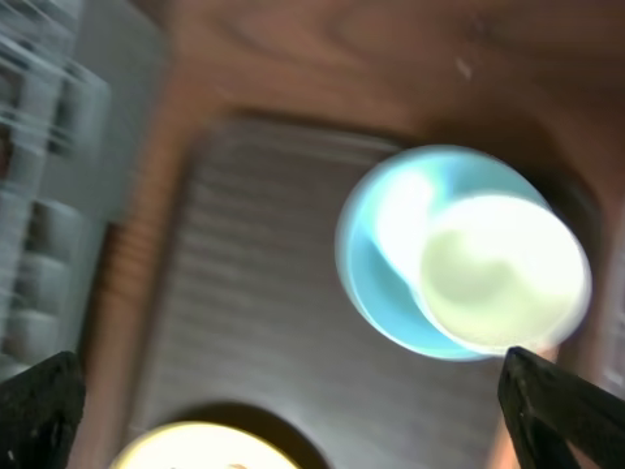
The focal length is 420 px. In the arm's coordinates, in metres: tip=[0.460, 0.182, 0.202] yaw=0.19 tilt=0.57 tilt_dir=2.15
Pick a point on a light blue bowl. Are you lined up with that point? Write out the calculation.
Light blue bowl: at (464, 173)
Going straight down, the gripper lands at: (354, 309)
Error right in the image ≈ 0.069 m
Error up in the image ≈ 0.085 m
Image right, in the arm's axes = (cos(yaw), sin(yaw)) = (cos(0.19), sin(0.19)) = (0.982, 0.189)
Image up, in the arm's axes = (-sin(yaw), cos(yaw)) = (-0.189, 0.982)
Move = error right × image right + error up × image up = 0.069 × (0.982, 0.189) + 0.085 × (-0.189, 0.982) = (0.052, 0.097) m
Target = tip + move = (0.460, 0.182) + (0.052, 0.097) = (0.512, 0.279) m
Distance to move = √(0.052² + 0.097²) = 0.110 m
Lined up (within 0.02 m)? 0.110 ≥ 0.02, so no
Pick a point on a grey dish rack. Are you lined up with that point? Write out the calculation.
Grey dish rack: at (9, 86)
Going straight down, the gripper lands at: (354, 309)
Error right in the image ≈ -0.310 m
Error up in the image ≈ 0.194 m
Image right, in the arm's axes = (cos(yaw), sin(yaw)) = (cos(0.19), sin(0.19)) = (0.982, 0.189)
Image up, in the arm's axes = (-sin(yaw), cos(yaw)) = (-0.189, 0.982)
Move = error right × image right + error up × image up = -0.310 × (0.982, 0.189) + 0.194 × (-0.189, 0.982) = (-0.341, 0.132) m
Target = tip + move = (0.460, 0.182) + (-0.341, 0.132) = (0.119, 0.314) m
Distance to move = √((-0.341)² + 0.132²) = 0.366 m
Lined up (within 0.02 m)? 0.366 ≥ 0.02, so no
